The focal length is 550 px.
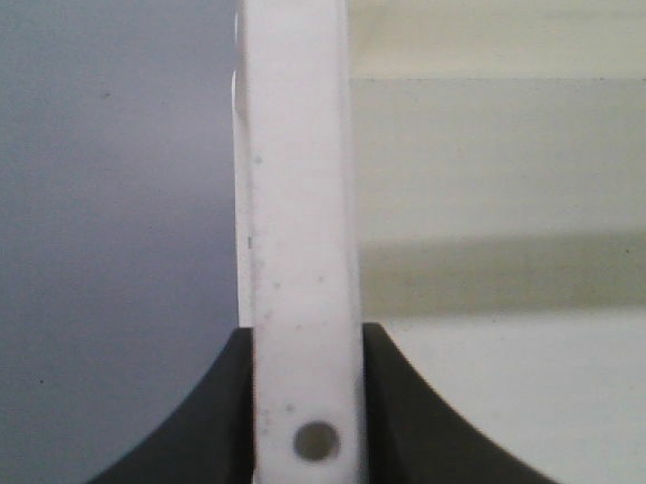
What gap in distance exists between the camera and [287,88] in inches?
3.80

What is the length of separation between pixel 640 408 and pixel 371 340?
10.84 inches

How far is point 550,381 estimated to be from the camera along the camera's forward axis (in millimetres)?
297

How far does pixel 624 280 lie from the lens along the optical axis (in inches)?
12.94

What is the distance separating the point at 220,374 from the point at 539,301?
258 millimetres

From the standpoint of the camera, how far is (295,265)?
0.092 metres

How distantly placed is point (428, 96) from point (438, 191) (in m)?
0.056

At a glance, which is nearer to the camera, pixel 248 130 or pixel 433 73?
pixel 248 130

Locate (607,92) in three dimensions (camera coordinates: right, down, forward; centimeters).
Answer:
(16.8, -8.9, 33.6)

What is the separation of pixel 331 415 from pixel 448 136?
24.6cm

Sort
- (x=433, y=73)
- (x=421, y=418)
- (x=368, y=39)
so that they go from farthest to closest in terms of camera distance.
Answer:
(x=433, y=73), (x=368, y=39), (x=421, y=418)

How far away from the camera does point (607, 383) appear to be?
30.9cm

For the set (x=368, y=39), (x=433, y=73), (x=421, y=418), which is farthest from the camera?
(x=433, y=73)

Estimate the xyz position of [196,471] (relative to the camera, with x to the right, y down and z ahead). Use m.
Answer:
(-0.016, 0.028, 0.069)

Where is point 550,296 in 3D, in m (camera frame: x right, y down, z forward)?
(0.126, 0.030, 0.316)

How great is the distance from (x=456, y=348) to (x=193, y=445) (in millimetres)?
235

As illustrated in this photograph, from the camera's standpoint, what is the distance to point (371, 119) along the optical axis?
0.318 meters

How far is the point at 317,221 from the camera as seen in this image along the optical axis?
0.094m

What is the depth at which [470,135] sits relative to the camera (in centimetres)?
31.0

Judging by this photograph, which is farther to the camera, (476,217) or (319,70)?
(476,217)

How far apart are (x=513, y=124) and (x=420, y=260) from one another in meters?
0.092

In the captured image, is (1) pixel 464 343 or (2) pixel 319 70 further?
(1) pixel 464 343

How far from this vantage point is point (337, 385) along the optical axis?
88mm
